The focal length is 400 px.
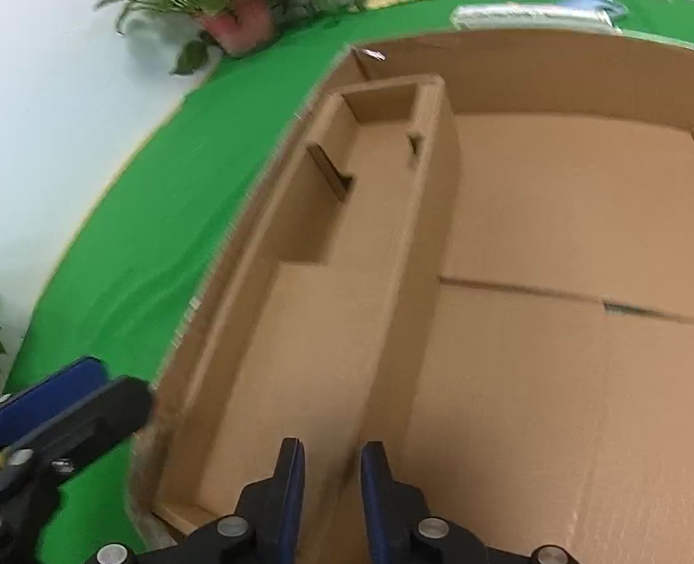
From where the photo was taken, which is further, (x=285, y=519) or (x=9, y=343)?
(x=9, y=343)

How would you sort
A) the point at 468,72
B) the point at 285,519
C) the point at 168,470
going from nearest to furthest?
1. the point at 285,519
2. the point at 168,470
3. the point at 468,72

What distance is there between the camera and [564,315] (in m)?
0.169

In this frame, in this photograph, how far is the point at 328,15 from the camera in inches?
26.47

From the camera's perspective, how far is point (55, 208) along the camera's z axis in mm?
535

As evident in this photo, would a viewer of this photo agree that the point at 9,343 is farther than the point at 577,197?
Yes

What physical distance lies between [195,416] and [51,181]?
618mm

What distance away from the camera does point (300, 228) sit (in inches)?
8.10

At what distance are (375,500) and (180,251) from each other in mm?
321

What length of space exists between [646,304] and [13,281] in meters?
0.766

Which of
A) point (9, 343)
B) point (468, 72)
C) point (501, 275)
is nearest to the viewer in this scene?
point (501, 275)

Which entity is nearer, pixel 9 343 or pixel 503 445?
pixel 503 445

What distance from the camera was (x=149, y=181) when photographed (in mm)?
504

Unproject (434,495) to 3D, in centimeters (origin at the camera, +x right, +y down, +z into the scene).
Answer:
(3.9, 9.0, 14.9)

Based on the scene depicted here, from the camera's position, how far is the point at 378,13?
56.4 cm

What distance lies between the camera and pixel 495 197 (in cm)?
22.0

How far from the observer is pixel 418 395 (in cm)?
17.7

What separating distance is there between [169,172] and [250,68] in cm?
29.3

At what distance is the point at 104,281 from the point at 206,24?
0.575 metres

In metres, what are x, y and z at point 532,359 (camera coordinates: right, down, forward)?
(0.086, 0.033, 0.165)

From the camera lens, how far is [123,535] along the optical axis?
19.3 cm

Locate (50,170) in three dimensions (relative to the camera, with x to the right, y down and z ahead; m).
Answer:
(-0.492, -0.213, 0.514)

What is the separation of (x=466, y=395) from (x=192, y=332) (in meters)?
0.126
